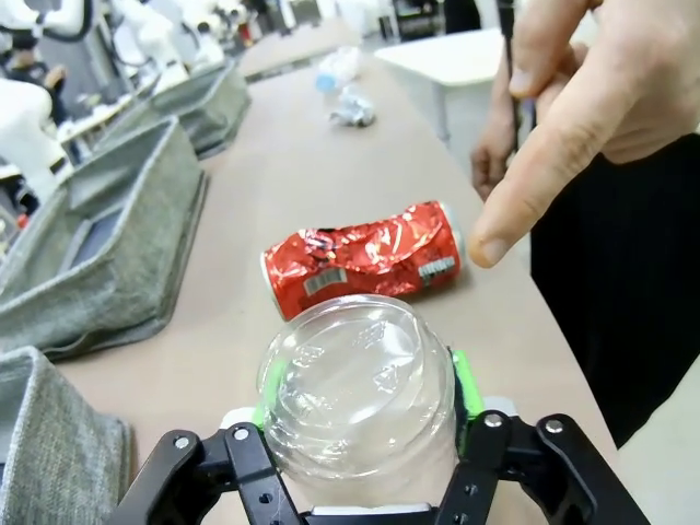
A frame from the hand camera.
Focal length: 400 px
> What distance is there between the red can at <368, 256> and point <277, 191> in centimetres? Reply in plain English.
Going straight from the red can at <368, 256> to point <277, 191> covers 20.7 cm.
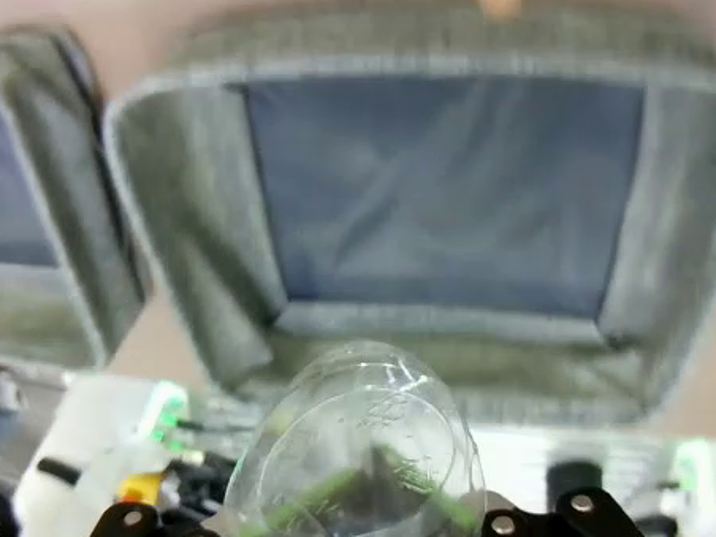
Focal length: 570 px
> What distance is there between point <404, 347> and the cup at <352, 517> in centimetres? Reply in plain English.
Going straight from point <404, 347> to the cup at <352, 517> covers 28.3 cm.
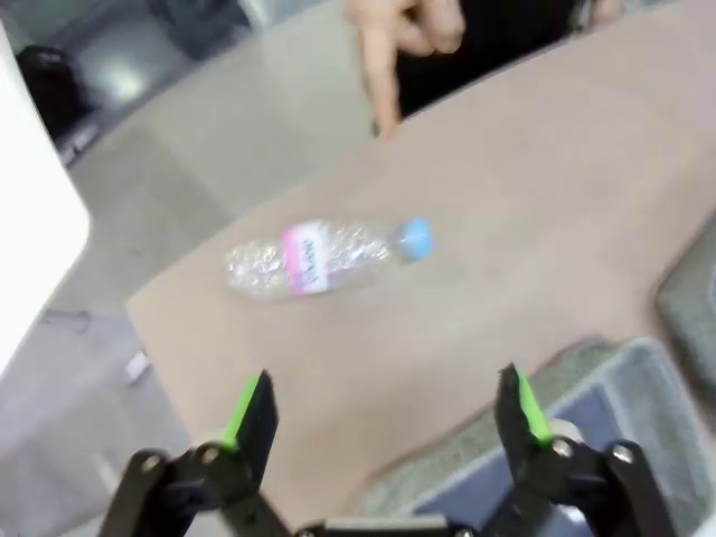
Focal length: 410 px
> What distance is there between point <647, 281> and the bottle at <324, 255> in centimetres? Reply in plain English.
Going straight from point <647, 281> to the bottle at <324, 255> covers 32.4 cm.
